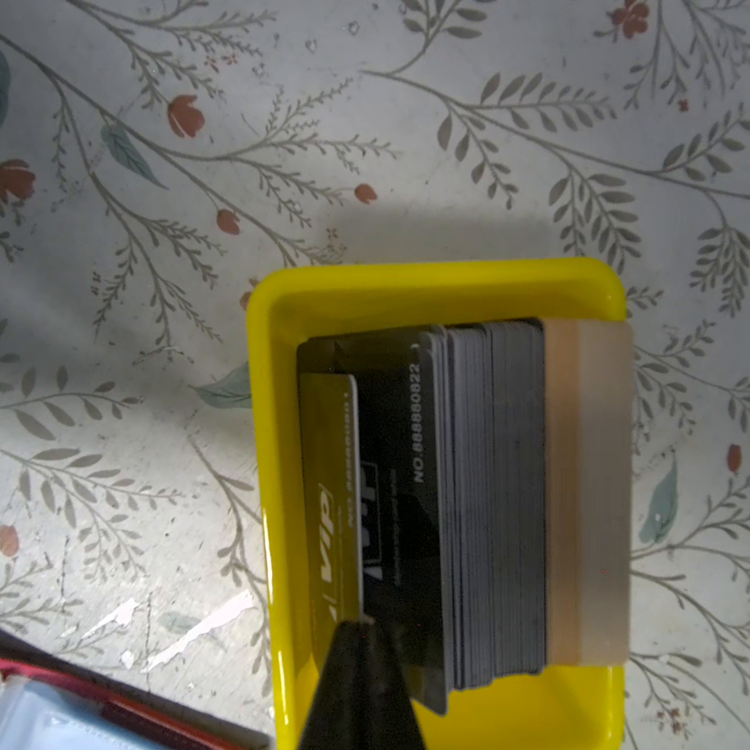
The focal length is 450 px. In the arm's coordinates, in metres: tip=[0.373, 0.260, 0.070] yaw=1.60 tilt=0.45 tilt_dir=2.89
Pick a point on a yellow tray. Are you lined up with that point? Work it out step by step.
Yellow tray: pixel (522, 730)
Going straight down, the gripper lands at: (347, 548)
Gap right in the picture ≈ 0.051 m
Gap up in the picture ≈ -0.045 m
Picture right, in the arm's axes = (cos(yaw), sin(yaw)) = (cos(1.60), sin(1.60)) = (-0.029, 1.000)
Picture up, in the arm's axes = (-sin(yaw), cos(yaw)) = (-1.000, -0.029)
Move = gap right * picture right + gap up * picture up = 0.051 * (-0.029, 1.000) + (-0.045) * (-1.000, -0.029) = (0.044, 0.052) m
New position = tip + move = (0.373, 0.260) + (0.044, 0.052) = (0.417, 0.312) m
Distance to move = sqrt(0.044^2 + 0.052^2) = 0.068 m
Lined up (within 0.02 m)? 0.068 >= 0.02, so no
